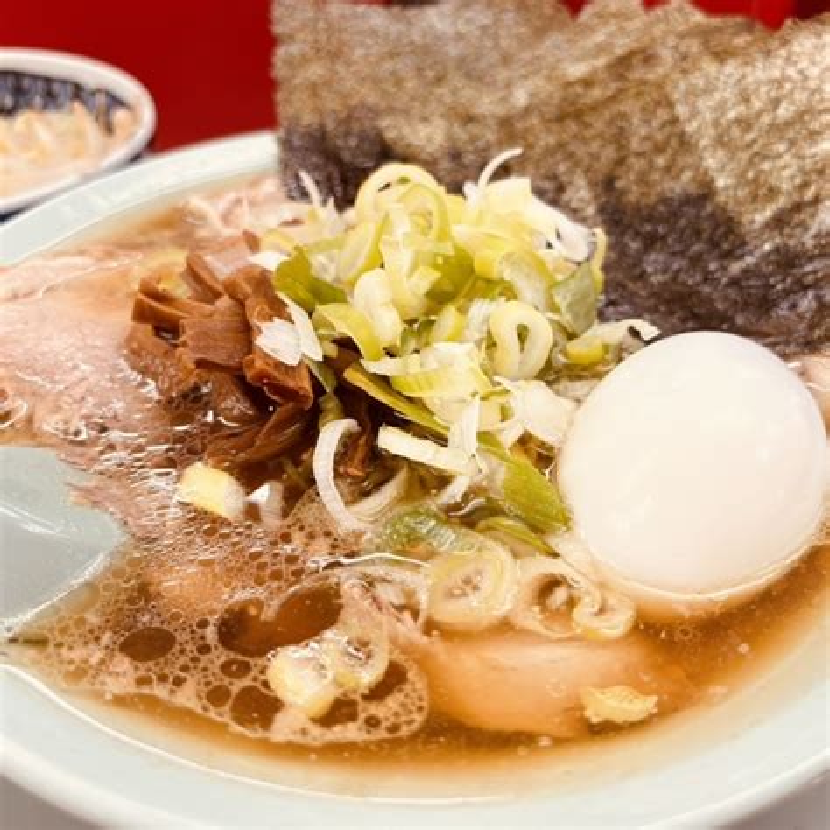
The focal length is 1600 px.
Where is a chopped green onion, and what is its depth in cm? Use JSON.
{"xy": [393, 400], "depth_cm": 28.4}
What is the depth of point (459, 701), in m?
0.250
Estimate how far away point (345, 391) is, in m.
0.292
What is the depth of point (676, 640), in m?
0.258
